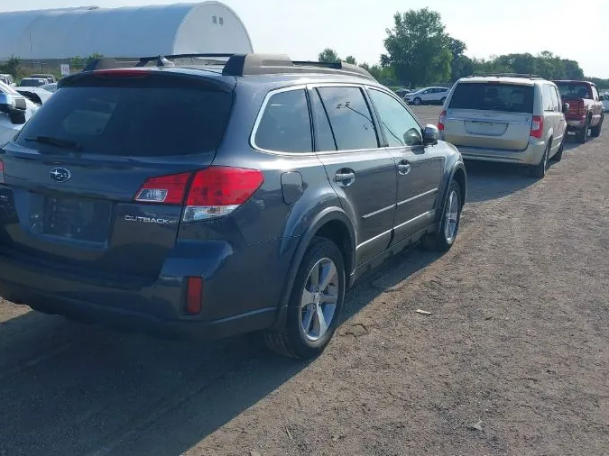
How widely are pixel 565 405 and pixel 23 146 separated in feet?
11.4

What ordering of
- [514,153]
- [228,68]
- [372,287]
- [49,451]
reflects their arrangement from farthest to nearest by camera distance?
[514,153] → [372,287] → [228,68] → [49,451]

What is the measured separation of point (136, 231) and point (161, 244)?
15cm

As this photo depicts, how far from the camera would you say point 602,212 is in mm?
9655

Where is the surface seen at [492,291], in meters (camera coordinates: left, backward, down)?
(-1.61, -5.89, 0.55)

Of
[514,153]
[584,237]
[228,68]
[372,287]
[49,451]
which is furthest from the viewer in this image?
[514,153]

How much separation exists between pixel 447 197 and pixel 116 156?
393cm

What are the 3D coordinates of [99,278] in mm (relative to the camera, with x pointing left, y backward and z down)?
(1070, -3510, 262)

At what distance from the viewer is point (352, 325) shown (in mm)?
4948

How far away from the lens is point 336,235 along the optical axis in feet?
14.8

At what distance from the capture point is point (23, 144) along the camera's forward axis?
402cm

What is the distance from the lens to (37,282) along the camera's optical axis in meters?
3.67

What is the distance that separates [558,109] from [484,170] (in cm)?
200

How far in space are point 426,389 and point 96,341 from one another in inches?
84.3

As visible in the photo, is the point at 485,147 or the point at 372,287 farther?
the point at 485,147

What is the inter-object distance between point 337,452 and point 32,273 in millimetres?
1890

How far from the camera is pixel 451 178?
22.0 ft

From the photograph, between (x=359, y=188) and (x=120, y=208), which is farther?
(x=359, y=188)

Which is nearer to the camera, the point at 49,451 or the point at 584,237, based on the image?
the point at 49,451

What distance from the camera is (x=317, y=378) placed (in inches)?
162

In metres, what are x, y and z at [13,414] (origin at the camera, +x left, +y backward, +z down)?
(1.51, -3.47, 0.97)

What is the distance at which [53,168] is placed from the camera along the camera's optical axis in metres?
3.68

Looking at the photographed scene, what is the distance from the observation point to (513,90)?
39.7ft
